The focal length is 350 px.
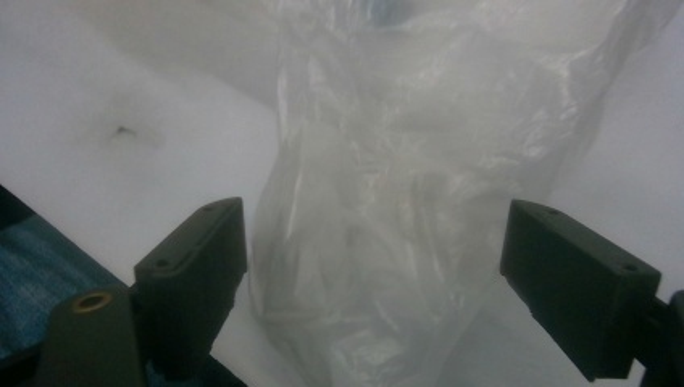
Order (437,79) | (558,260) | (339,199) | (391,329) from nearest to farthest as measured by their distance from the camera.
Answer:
(558,260) → (391,329) → (339,199) → (437,79)

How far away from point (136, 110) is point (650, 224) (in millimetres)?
225

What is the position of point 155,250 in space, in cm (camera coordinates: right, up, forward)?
(-3.7, -1.1, 6.9)

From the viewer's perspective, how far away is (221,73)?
17.1 centimetres

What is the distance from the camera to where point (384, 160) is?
13.7 centimetres

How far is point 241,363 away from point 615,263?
10.8cm

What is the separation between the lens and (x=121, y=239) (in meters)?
0.14

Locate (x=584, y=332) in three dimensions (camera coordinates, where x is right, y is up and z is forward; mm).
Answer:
(47, -27, 67)

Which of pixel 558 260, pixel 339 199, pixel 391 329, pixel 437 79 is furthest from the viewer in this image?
pixel 437 79

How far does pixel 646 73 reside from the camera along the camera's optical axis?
16.5 centimetres

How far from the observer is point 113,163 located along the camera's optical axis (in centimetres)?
15.1

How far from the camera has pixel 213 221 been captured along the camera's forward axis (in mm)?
79

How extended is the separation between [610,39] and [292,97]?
157mm

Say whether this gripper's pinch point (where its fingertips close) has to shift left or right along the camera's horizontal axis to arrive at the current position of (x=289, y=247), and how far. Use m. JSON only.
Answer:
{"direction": "left", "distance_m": 0.026}

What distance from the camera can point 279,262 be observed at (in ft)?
0.38

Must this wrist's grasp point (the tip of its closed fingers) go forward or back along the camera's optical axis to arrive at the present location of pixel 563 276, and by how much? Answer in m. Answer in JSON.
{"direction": "back", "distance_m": 0.040}

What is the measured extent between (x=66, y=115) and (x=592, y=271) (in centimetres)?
20.7

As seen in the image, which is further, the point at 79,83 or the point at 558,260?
the point at 79,83

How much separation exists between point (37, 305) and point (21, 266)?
1.7cm

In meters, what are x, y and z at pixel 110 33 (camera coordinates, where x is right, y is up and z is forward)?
(-0.123, 0.085, 0.185)

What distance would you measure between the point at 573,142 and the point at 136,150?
0.19m

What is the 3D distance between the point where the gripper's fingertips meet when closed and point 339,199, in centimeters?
1.9

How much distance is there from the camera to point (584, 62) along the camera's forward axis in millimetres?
163

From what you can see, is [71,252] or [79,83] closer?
[71,252]

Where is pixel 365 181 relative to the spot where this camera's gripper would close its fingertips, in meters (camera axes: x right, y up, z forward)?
(0.000, 0.011, 0.020)

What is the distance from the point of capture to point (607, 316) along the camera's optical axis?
2.46 inches
